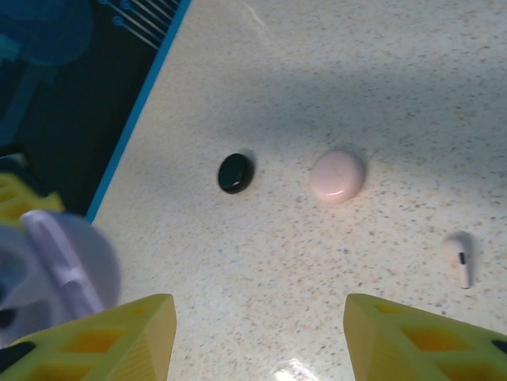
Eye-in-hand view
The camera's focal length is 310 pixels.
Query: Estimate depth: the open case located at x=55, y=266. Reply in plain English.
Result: Approximately 9.6 cm.
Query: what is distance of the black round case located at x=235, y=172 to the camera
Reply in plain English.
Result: Looks like 35.8 cm.
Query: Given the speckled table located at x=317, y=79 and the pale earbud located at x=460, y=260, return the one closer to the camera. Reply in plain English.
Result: The closer one is the pale earbud.
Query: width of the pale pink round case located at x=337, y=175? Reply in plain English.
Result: About 4.9 cm, judging by the image.
